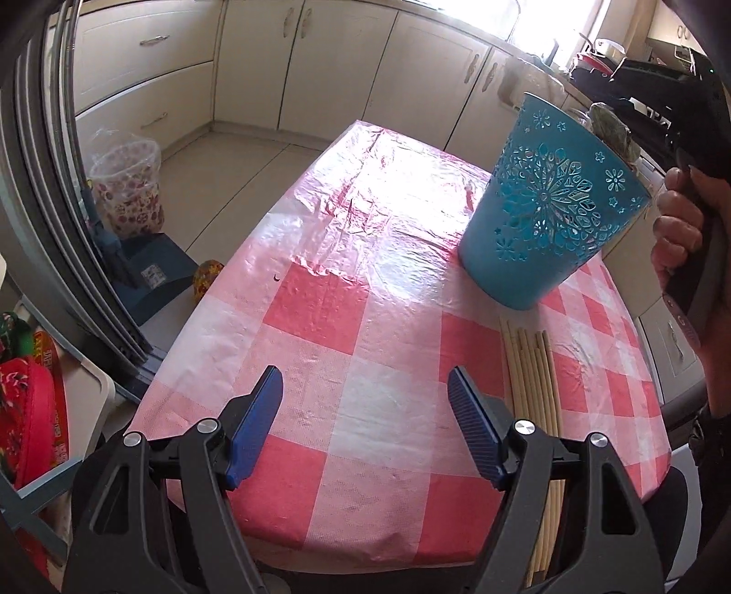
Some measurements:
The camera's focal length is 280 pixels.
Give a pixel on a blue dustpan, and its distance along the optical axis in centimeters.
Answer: (x=146, y=274), 58.1 cm
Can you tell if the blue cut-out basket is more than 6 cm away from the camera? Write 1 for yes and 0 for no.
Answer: 1
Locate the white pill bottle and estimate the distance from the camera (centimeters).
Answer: not visible
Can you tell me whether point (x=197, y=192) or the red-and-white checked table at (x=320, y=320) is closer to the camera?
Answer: red-and-white checked table at (x=320, y=320)
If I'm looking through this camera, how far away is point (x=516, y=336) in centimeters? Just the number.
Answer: 20.6
